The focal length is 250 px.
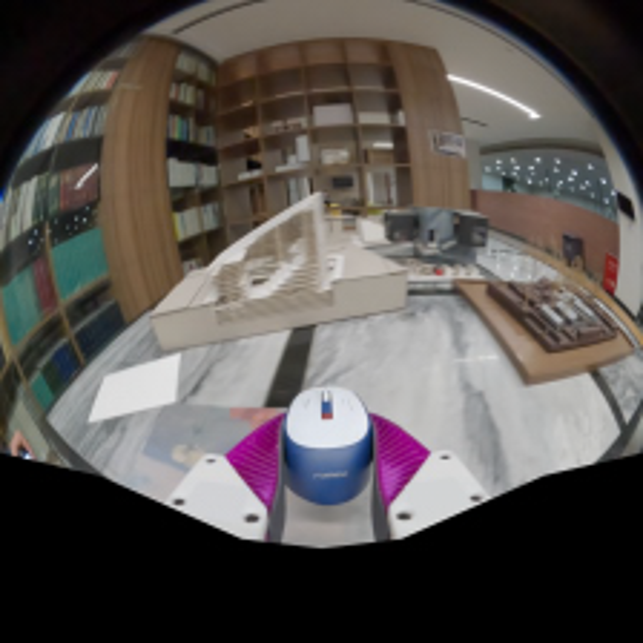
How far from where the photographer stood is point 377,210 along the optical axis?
2990 millimetres

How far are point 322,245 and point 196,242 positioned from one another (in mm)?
2458

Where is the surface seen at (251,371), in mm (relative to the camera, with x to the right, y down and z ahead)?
(-113, 82, 387)

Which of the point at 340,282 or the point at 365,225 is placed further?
the point at 365,225

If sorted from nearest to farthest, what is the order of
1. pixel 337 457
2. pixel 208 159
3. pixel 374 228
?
1. pixel 337 457
2. pixel 374 228
3. pixel 208 159

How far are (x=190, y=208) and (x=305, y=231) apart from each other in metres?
2.477

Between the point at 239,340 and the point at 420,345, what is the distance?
342mm

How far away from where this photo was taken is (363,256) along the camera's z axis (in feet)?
2.073

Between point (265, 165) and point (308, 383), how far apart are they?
3001mm

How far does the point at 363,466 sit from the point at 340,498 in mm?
26

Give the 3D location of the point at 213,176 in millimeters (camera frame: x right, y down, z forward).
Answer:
(-1252, -1671, 2360)

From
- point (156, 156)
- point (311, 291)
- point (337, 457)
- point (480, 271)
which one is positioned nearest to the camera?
point (337, 457)

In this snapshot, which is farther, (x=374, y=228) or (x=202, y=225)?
(x=202, y=225)

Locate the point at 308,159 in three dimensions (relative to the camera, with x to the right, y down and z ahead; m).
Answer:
(-0.149, -1.798, 2.381)

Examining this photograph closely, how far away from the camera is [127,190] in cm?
115.2

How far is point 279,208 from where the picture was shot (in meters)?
3.079

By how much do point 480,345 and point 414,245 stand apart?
478mm

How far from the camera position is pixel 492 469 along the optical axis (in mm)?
181

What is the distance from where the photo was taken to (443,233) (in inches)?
26.51

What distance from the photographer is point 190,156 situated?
2127 mm

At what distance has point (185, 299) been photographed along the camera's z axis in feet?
1.571

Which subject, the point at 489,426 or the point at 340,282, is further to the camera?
the point at 340,282

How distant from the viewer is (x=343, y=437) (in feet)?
0.388
